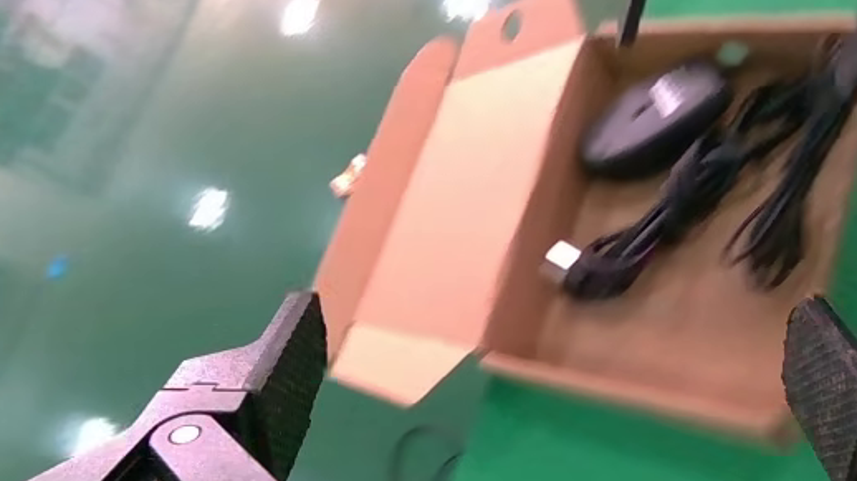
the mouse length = 10 cm.
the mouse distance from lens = 46 cm.
